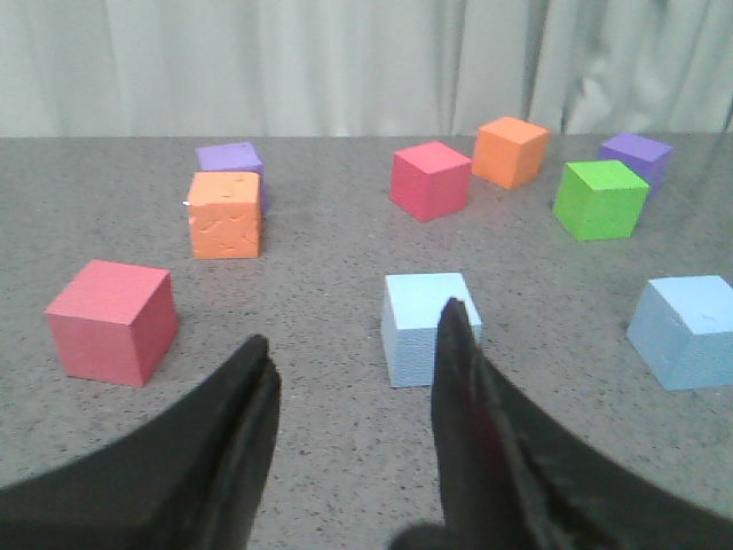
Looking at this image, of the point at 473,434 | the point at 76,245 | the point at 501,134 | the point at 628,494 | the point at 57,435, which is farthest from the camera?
the point at 501,134

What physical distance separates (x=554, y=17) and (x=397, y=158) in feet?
1.004

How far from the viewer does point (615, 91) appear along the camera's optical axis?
0.791 m

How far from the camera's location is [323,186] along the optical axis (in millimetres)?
658

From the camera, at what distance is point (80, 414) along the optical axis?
1.251 feet

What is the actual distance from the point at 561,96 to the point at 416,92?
20.5cm

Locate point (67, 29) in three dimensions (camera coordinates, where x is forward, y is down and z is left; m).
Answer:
(0.673, -0.262, 0.357)

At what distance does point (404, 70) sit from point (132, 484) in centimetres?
72.7

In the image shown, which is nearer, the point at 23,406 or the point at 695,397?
the point at 23,406

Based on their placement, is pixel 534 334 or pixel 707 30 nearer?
pixel 534 334

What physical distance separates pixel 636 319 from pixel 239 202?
34.6 centimetres

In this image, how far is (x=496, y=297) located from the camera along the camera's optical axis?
50.1 cm

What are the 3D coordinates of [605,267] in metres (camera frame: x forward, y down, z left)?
(0.545, 0.017, -0.230)

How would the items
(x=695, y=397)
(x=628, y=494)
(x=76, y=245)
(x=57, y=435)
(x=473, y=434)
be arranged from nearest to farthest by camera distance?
(x=628, y=494), (x=473, y=434), (x=57, y=435), (x=695, y=397), (x=76, y=245)

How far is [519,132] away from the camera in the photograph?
0.655 m

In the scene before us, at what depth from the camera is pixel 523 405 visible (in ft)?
0.298

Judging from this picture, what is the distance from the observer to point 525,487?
0.252 ft

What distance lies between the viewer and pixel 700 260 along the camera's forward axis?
560 millimetres

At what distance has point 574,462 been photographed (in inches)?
2.97

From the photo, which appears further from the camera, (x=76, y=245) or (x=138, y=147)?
(x=138, y=147)

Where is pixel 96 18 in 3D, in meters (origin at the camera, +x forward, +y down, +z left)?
(0.671, -0.273, 0.321)

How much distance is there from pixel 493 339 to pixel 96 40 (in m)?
0.584

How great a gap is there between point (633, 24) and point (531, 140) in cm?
24.9
